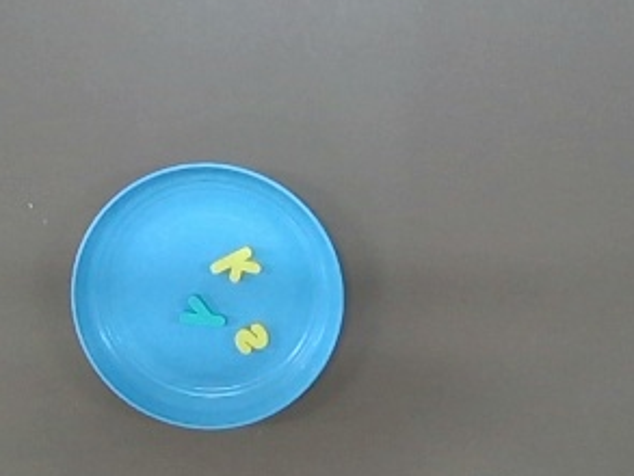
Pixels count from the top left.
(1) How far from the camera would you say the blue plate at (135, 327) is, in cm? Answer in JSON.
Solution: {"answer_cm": 62.8}
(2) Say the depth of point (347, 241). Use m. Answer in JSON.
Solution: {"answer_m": 0.627}
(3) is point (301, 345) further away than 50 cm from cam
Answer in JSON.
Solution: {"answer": true}
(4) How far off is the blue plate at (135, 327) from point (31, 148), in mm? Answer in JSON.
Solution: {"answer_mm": 154}
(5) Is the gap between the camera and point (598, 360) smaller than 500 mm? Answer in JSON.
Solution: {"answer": false}
